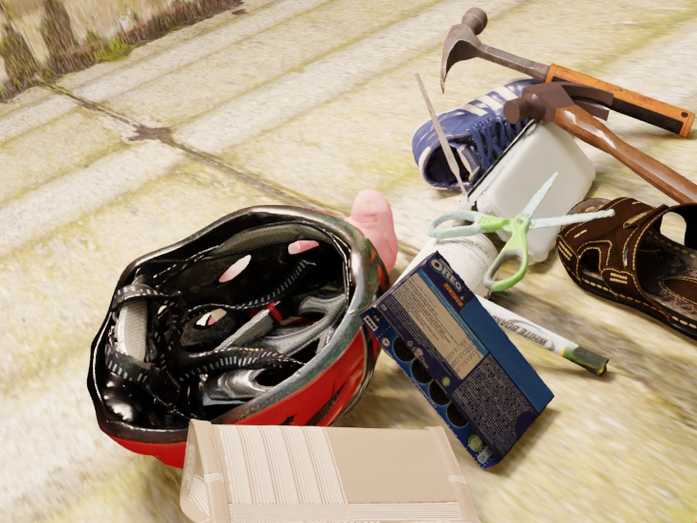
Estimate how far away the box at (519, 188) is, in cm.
95.7
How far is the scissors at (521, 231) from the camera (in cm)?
80.1
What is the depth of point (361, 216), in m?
0.847
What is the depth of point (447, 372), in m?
0.653
